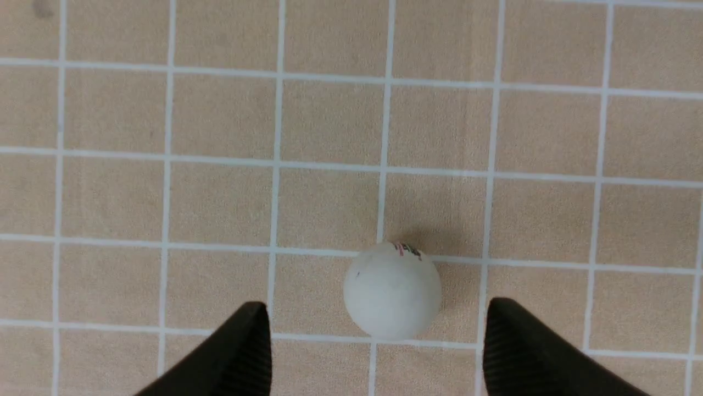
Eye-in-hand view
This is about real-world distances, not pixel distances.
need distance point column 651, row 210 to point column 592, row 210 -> 2.6 cm
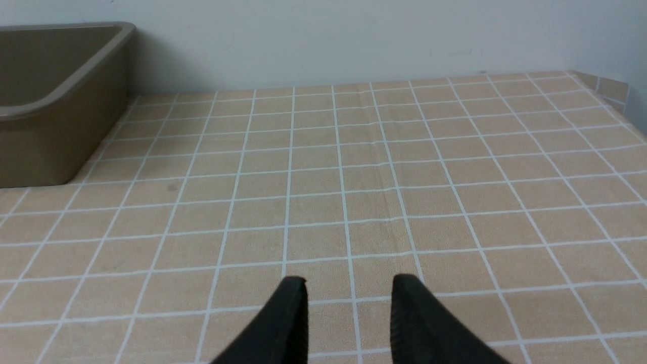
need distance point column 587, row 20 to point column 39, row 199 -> 61.6 cm
